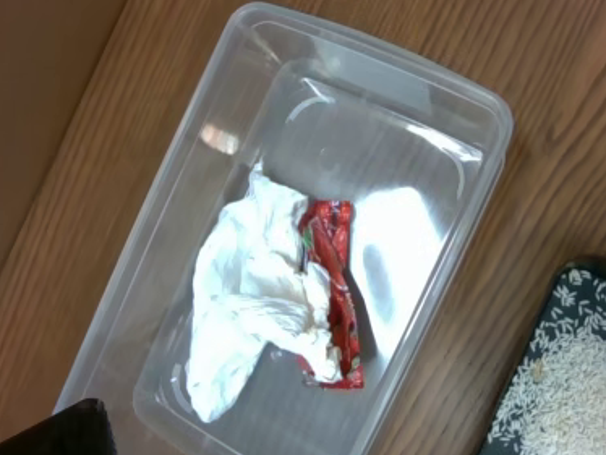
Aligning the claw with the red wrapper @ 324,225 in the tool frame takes 2.9cm to the left and 8.2cm down.
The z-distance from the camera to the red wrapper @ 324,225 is 38.9cm.
